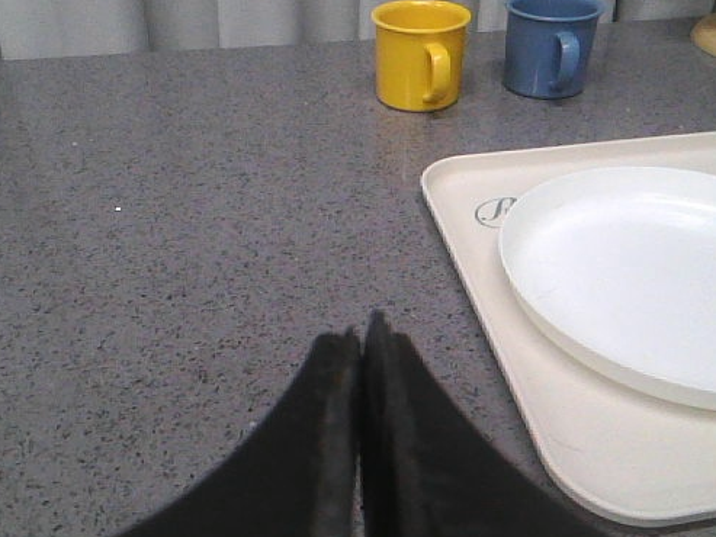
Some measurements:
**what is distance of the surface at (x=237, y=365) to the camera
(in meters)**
0.338 meters

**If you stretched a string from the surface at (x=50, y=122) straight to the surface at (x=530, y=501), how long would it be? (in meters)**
0.563 meters

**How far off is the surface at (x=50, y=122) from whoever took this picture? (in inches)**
21.8 inches

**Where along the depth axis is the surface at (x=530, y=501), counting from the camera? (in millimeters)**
73 millimeters

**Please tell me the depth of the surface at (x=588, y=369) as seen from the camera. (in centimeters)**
33.0 centimeters

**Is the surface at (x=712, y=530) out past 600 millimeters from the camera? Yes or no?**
No

